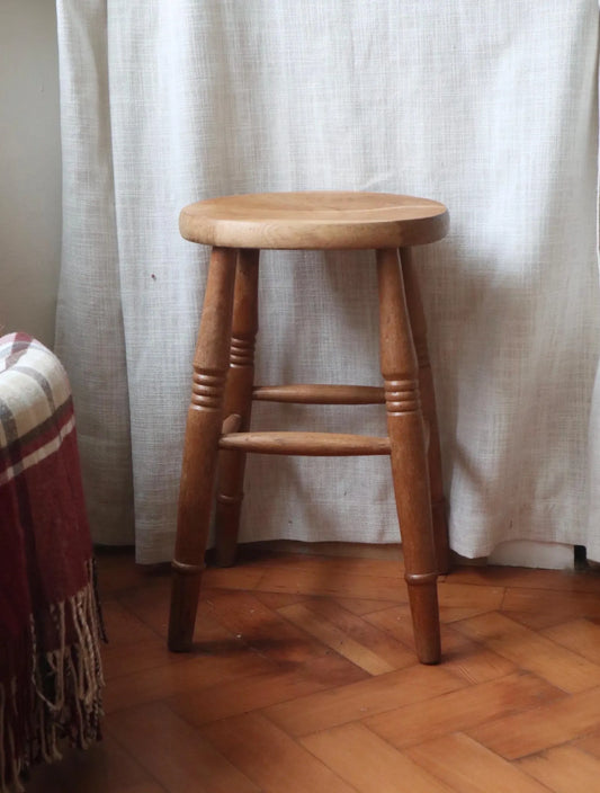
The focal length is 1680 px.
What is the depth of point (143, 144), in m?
2.02
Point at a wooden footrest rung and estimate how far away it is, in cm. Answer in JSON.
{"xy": [304, 444], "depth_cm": 185.0}
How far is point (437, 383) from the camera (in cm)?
208.7
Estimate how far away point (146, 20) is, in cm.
199.3
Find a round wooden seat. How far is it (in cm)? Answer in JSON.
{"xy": [314, 220], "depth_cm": 176.5}
